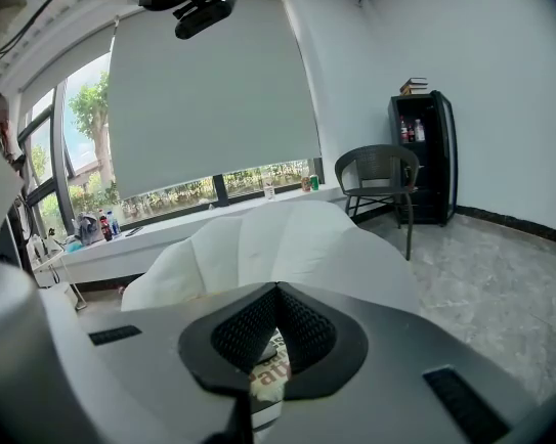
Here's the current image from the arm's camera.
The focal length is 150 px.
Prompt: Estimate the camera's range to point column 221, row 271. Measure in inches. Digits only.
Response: 23.7

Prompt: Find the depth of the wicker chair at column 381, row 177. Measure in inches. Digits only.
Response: 41.4

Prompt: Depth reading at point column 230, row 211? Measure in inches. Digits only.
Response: 41.4

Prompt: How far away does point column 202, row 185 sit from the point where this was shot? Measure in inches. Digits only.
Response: 48.9

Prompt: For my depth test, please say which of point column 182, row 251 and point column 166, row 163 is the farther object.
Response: point column 166, row 163

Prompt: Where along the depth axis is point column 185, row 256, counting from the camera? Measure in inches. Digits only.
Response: 24.3

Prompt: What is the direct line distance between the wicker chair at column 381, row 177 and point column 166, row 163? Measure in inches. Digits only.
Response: 66.0

